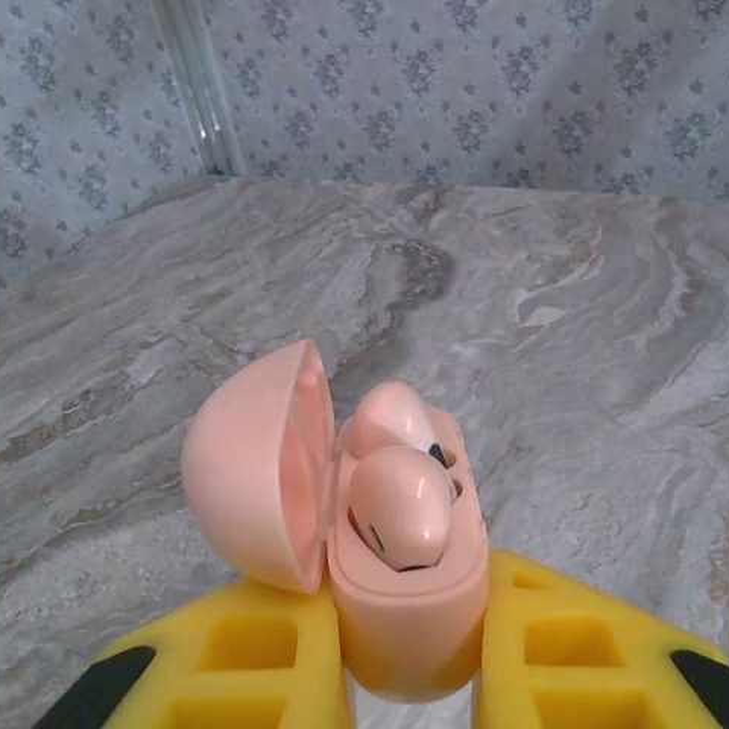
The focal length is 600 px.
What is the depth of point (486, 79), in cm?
64.4
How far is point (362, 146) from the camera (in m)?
0.752
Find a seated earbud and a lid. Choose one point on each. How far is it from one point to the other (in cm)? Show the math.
Seated earbud: pixel (400, 501), depth ≈ 7.0 cm
Lid: pixel (258, 444), depth ≈ 6.9 cm
Difference in the image plane ≈ 1.8 cm
Depth difference = 7.0 - 6.9 = 0.1 cm
Total distance = √(difference in the image plane² + depth difference²) = √(1.8² + 0.1²) = 1.8 cm
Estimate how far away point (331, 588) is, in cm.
7.1
